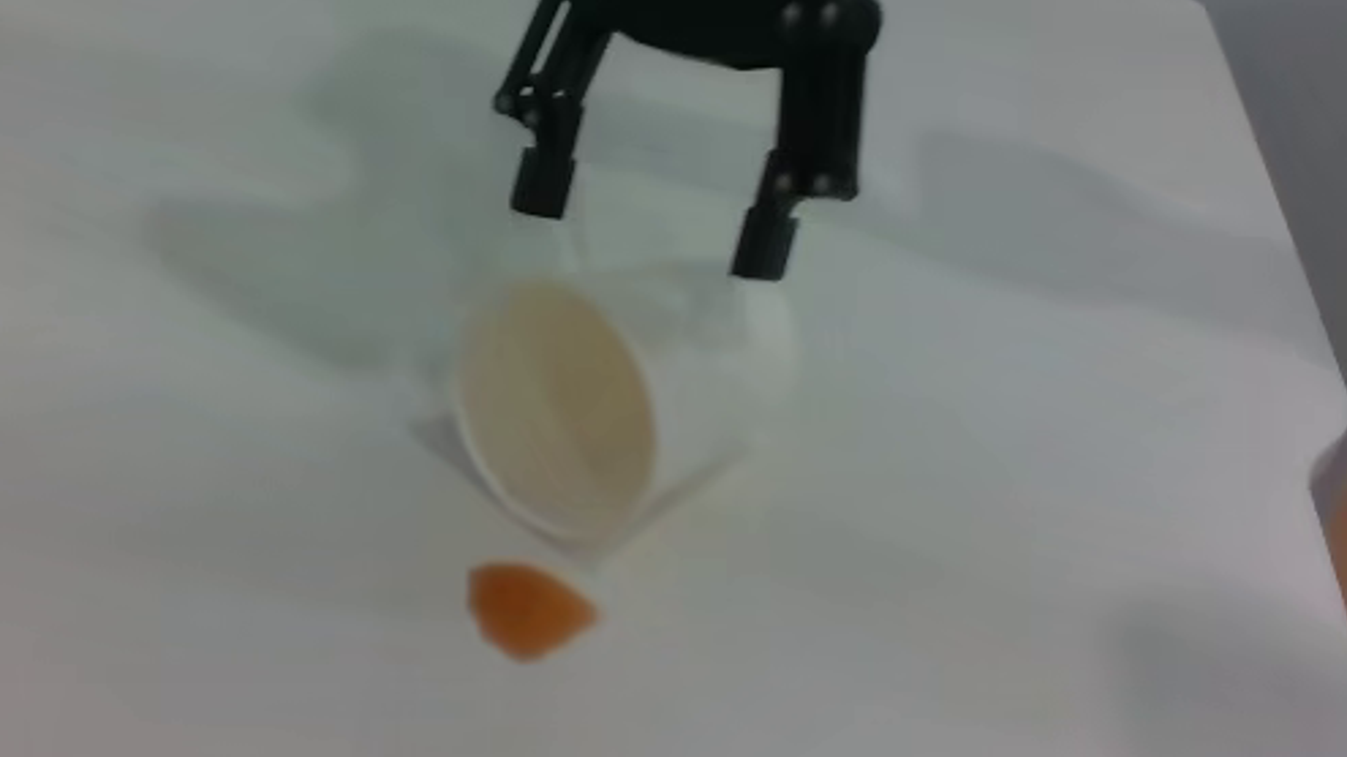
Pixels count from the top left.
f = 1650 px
need width of the orange-brown stain seen at (529, 608)
(in cm) Answer: That'd be about 3.2 centimetres.
